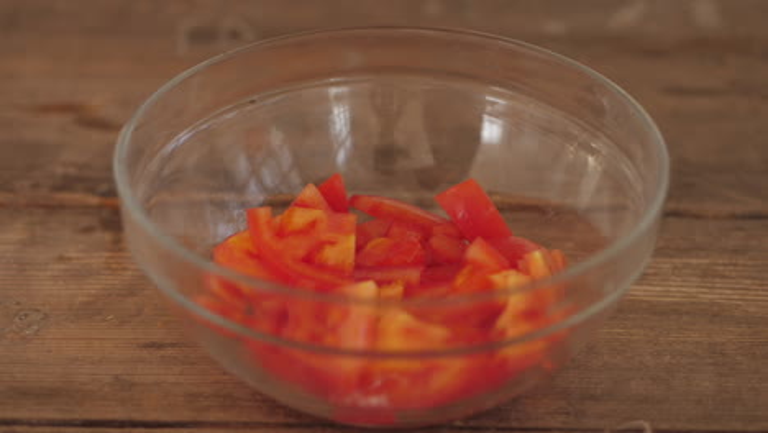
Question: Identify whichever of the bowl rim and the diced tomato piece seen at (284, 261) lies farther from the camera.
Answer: The diced tomato piece

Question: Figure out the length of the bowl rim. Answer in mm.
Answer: 181mm

